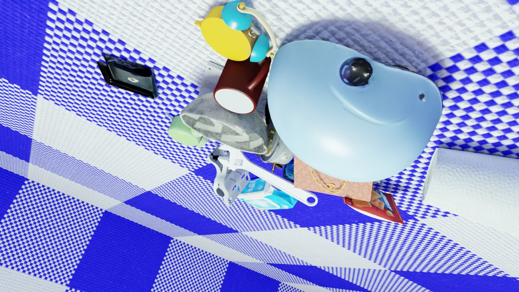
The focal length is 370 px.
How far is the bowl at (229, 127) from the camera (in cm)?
72.0
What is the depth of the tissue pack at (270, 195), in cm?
113.3
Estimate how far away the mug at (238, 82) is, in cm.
60.6
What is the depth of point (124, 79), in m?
0.76
